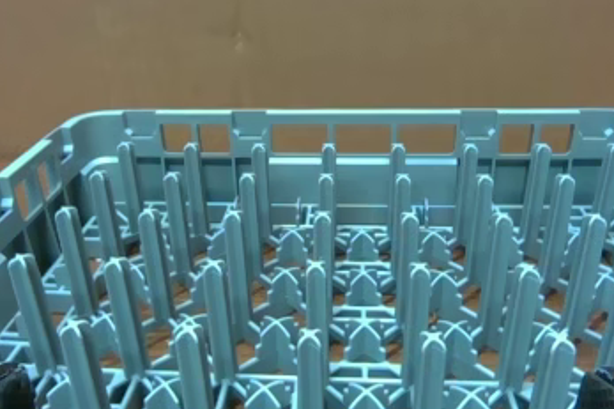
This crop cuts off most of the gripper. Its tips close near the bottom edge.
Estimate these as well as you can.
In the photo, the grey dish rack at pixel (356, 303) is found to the right of the gripper.
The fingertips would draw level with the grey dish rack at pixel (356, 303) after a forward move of 25 cm.
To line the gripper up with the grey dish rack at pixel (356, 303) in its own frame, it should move 3 cm to the right and 16 cm down.
